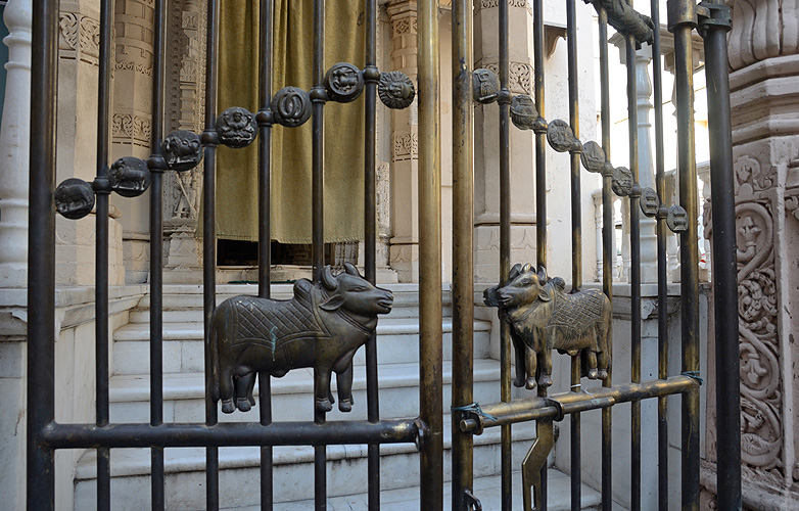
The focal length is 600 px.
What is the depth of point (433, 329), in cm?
114.5
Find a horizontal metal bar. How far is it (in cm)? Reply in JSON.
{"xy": [229, 434], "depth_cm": 109.6}
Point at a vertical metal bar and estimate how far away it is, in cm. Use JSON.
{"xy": [605, 236], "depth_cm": 138.2}
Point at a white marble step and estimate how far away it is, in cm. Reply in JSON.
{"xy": [296, 396], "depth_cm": 212.4}
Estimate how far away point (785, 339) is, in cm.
159.0
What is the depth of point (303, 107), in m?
1.109
